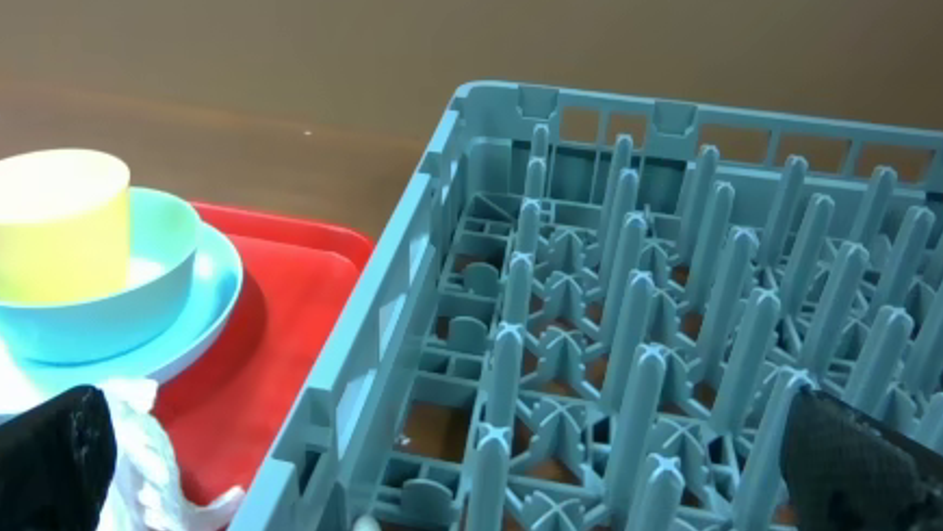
Poking the small light blue bowl at pixel (72, 332) so it moves away from the image's vertical centre line: left or right side?
a) right
b) left
-> a
Pulling the small light blue bowl at pixel (72, 332) toward the side edge of the photo it's farthest from: right or left?
a) left
b) right
-> b
